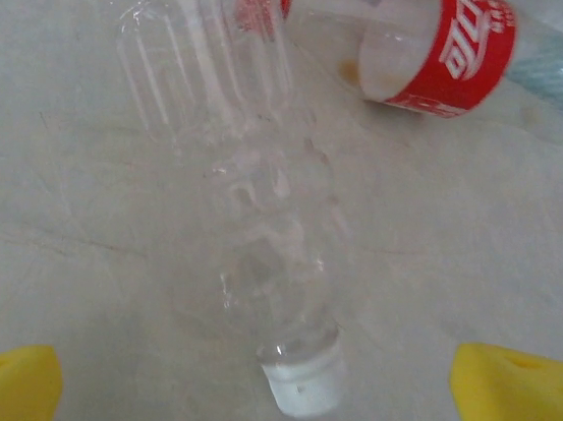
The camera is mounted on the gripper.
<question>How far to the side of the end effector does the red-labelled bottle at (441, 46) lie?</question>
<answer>right by 0.083 m</answer>
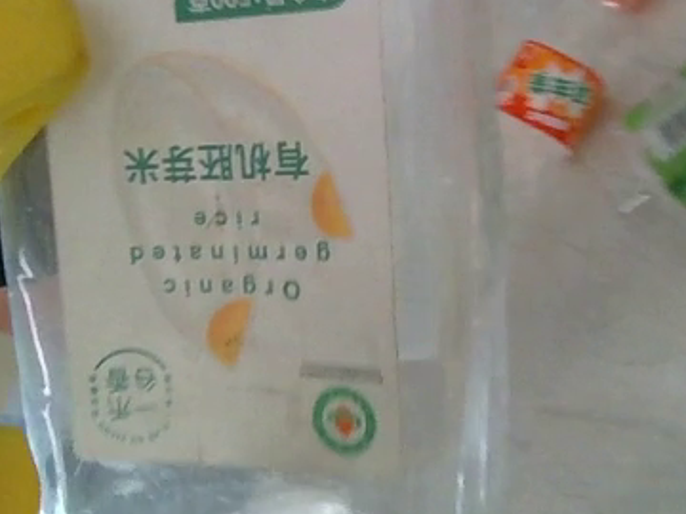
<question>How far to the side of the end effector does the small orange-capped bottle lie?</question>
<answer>right by 0.080 m</answer>
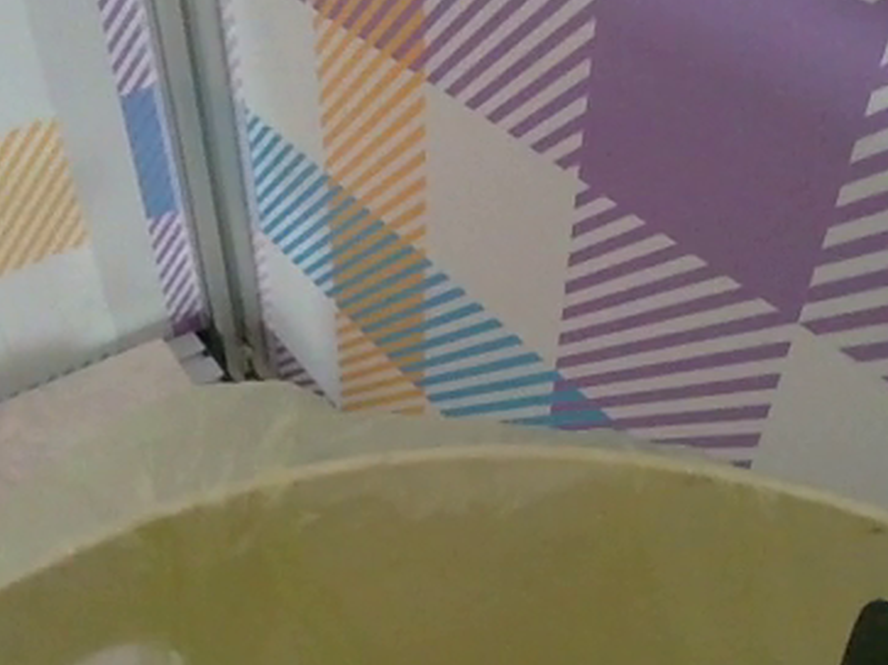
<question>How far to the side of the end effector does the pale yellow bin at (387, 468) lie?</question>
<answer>right by 0.004 m</answer>
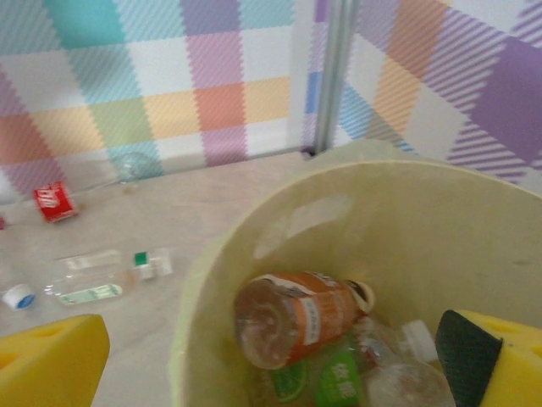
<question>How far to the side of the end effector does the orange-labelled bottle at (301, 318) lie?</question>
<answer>right by 0.019 m</answer>
